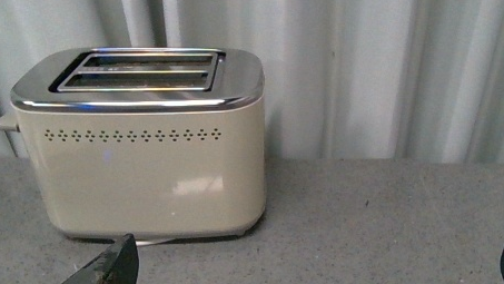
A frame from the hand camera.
forward reach from the jaw tips to the toaster: 297 mm
fingertip-to-toaster lateral offset: 137 mm left
